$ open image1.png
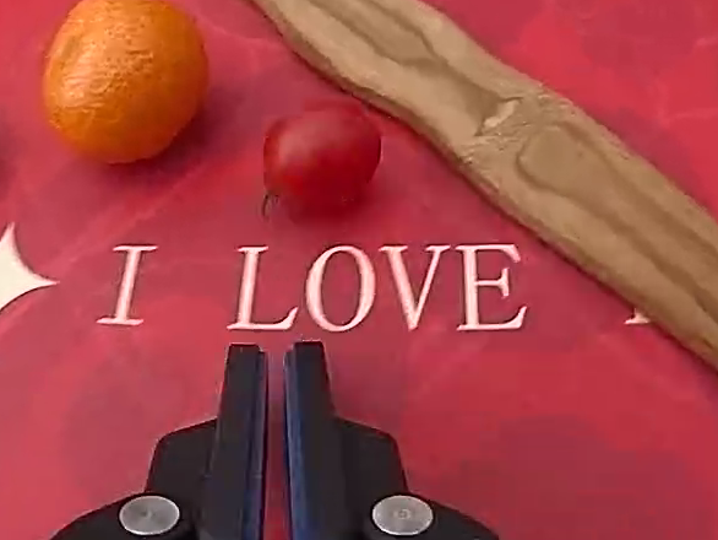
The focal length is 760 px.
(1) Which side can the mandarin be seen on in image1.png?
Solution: Left
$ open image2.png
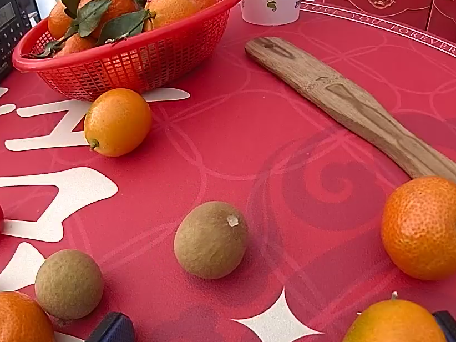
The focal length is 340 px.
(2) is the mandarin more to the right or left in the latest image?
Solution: Left
